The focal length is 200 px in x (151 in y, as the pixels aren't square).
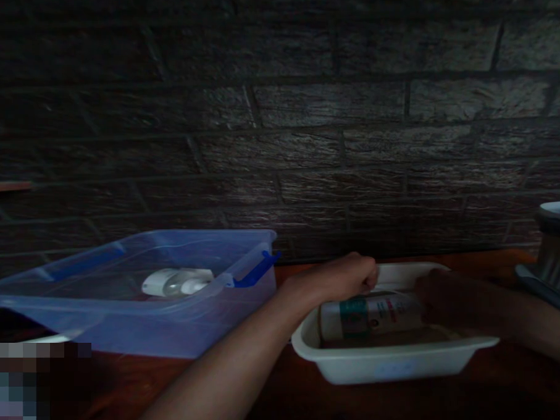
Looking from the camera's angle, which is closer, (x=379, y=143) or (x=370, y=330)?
(x=370, y=330)

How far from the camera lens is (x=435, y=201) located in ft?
1.31

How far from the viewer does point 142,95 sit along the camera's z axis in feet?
1.58

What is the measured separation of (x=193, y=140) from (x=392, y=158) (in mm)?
424

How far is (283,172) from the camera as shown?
1.566ft

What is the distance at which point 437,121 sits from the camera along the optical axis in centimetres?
32.6

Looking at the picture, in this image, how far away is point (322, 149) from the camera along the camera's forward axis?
0.43 m

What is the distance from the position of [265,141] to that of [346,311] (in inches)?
17.82

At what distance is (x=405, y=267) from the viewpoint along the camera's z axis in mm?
284

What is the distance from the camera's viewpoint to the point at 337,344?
267mm

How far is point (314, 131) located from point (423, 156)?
0.26 meters

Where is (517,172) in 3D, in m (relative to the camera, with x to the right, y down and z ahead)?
(0.563, -0.127, 0.307)

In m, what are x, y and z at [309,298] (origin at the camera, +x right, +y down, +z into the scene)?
(0.031, 0.122, 0.207)

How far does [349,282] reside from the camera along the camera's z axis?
225 millimetres

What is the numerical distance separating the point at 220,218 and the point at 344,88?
479mm

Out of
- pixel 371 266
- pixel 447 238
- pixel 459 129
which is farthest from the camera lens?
pixel 447 238

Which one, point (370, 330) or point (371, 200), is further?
point (371, 200)

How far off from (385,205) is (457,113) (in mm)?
305

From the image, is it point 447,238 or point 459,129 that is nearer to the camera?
point 459,129

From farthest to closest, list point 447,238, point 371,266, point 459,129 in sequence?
1. point 447,238
2. point 459,129
3. point 371,266

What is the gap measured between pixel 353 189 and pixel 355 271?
285 millimetres

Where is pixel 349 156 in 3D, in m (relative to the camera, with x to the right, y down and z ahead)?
(0.152, -0.163, 0.417)

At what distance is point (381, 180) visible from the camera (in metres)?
0.42
